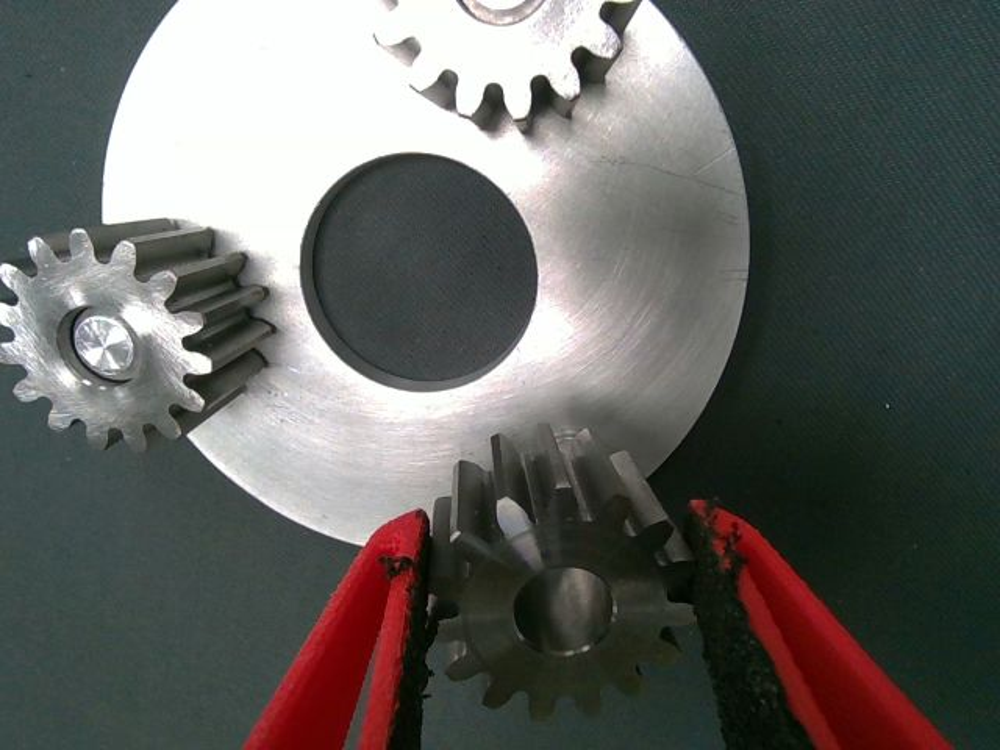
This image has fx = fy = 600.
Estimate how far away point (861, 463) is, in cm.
14.2
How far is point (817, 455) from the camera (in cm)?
14.2
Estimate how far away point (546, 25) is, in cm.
8.9
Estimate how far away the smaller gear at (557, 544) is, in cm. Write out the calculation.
Actual size ≈ 4.3 cm
Endpoints: (546, 425), (572, 699)
Size in pixels = √((572 - 546)² + (699 - 425)²) = 275 px
Distance = focal length × actual size / size in pixels = 600 × 4.3 / 275 = 9.4 cm
